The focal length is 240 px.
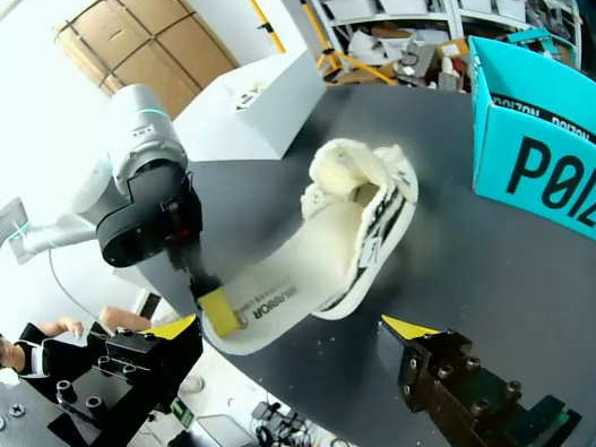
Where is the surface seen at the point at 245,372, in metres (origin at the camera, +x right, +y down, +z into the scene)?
(-0.073, 0.212, 0.287)

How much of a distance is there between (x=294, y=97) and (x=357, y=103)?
5.90 inches

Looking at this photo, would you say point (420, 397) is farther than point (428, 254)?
No

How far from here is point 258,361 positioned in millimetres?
291

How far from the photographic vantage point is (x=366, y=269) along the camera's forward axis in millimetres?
260

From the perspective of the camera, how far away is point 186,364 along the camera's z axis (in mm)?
80

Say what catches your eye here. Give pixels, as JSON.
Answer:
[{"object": "insole", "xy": [268, 291]}]

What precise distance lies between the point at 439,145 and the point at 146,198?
0.437 m

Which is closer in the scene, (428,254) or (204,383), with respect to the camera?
(428,254)

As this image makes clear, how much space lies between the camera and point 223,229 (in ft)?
1.517

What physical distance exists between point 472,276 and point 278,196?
0.347m

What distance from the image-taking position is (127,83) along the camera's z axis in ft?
2.955

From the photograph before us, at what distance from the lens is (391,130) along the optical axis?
0.416m

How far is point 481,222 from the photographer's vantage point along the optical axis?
0.260 metres

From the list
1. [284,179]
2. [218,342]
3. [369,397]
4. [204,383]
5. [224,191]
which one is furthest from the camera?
[204,383]

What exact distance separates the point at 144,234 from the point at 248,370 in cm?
23.4

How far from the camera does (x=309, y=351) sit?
0.898ft

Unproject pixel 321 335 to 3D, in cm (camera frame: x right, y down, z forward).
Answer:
(3.1, 14.1, 28.0)
